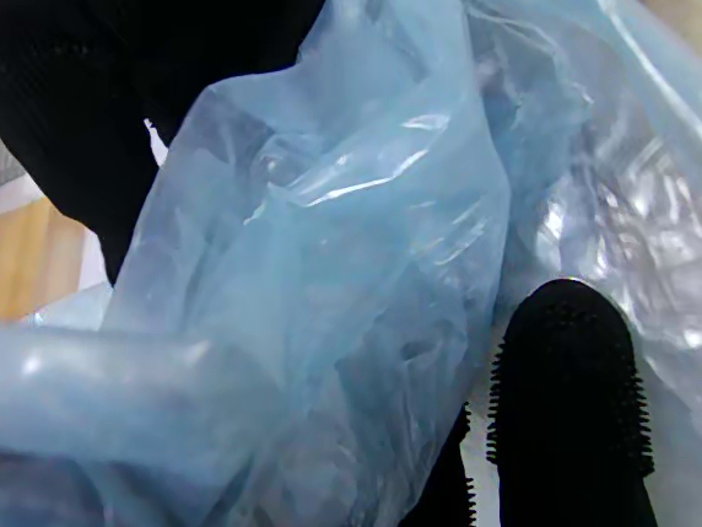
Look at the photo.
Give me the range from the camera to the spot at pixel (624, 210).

Around 5.6 inches

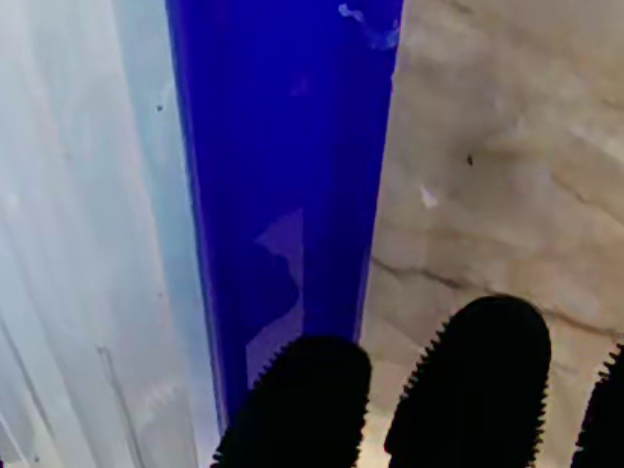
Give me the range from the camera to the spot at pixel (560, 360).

Around 5.8 inches

